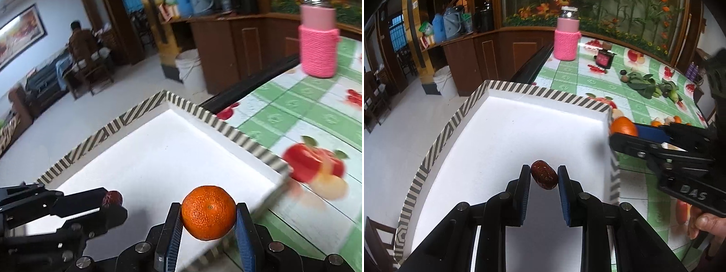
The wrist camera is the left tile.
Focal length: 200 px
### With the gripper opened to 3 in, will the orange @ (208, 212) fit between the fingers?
Yes.

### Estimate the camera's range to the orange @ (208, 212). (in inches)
4.1

